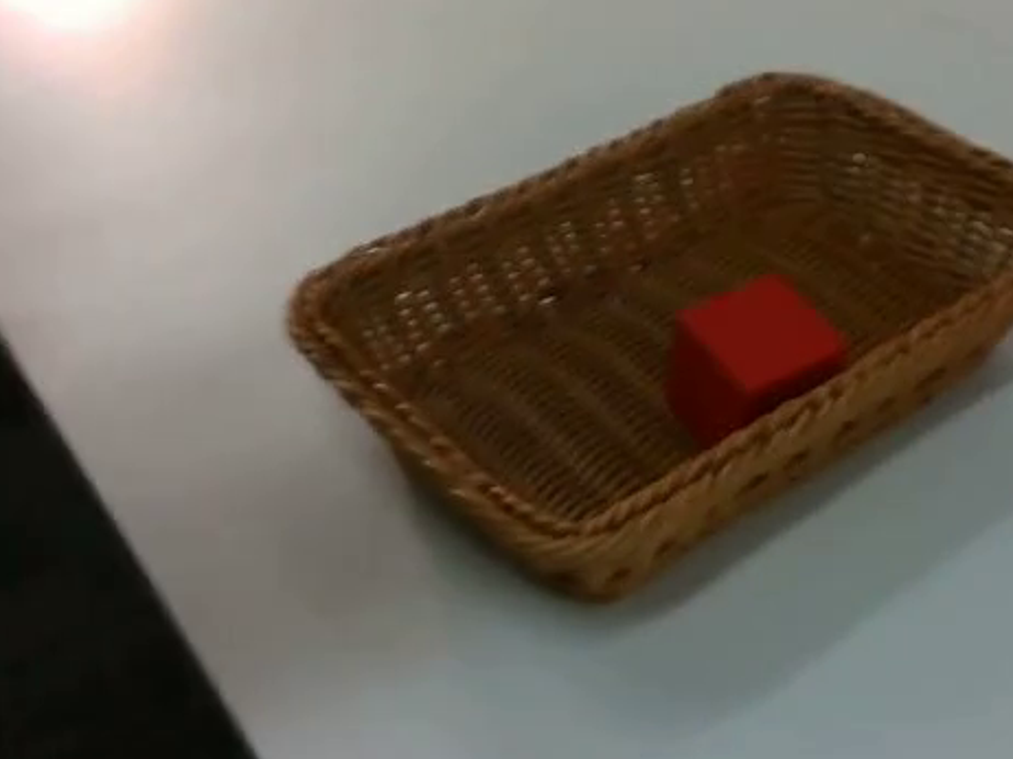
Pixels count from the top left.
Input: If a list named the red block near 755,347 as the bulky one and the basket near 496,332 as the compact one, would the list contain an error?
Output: yes
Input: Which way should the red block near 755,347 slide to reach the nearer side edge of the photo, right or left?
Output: right
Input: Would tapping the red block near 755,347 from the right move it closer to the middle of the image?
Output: yes
